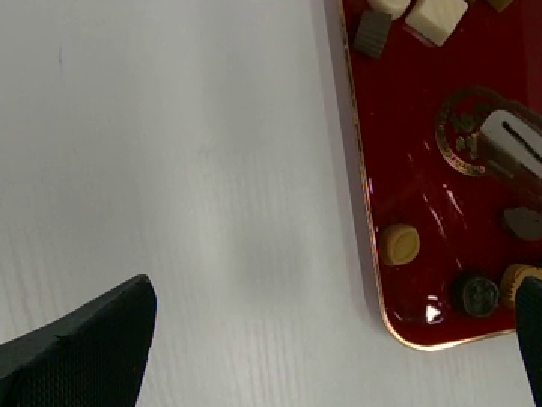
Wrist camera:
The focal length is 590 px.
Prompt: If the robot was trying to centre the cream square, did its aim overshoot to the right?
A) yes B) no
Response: B

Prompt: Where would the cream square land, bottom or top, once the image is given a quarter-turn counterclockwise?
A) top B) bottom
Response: A

